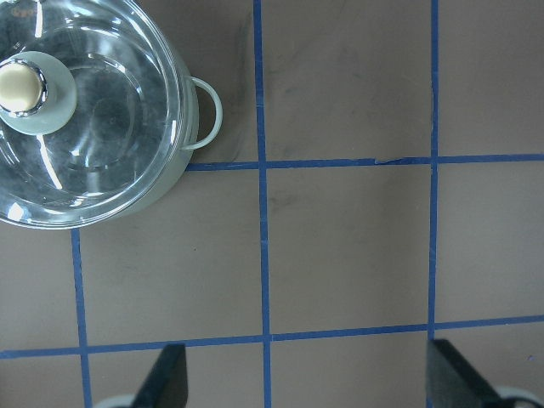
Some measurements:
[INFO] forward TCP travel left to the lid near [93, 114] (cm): 27.7
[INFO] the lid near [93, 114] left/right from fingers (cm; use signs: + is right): -20.7
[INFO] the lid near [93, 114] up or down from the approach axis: up
